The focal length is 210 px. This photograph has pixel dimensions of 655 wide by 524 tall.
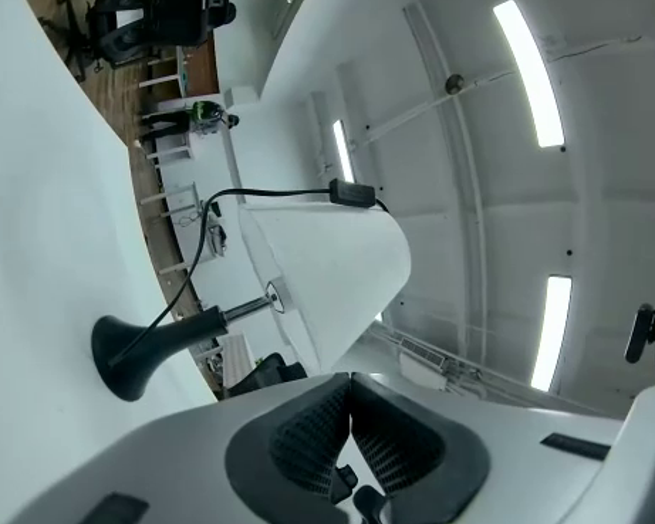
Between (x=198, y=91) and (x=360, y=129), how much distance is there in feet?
10.60

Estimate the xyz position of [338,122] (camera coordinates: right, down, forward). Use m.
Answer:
(0.141, -2.152, 2.973)

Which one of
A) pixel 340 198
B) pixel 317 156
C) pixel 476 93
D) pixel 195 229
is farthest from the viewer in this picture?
pixel 317 156

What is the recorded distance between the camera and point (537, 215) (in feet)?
5.43

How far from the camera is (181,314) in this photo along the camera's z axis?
2.64 meters

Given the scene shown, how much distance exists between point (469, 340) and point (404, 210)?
7.419ft

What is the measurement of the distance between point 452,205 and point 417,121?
127.7 cm

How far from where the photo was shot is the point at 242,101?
3.67 meters

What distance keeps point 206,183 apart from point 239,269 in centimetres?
177.0

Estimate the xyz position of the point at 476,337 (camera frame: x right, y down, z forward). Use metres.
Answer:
(2.161, 1.110, 2.597)

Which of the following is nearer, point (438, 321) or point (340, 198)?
point (340, 198)

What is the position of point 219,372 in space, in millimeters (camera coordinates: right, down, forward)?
(-1695, 1697, 2948)

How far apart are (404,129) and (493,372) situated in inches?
147.94

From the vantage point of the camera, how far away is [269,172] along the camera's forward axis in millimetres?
4135

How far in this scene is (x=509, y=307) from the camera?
85.02 inches

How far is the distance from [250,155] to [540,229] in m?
4.82

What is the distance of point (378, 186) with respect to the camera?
11.562 feet

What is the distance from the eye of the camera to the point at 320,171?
14.212ft

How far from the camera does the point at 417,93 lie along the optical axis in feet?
7.49

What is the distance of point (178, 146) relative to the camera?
10.525 ft

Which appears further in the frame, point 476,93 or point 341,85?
point 341,85

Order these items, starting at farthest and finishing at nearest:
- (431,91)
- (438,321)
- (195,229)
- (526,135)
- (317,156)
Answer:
(317,156), (195,229), (438,321), (431,91), (526,135)
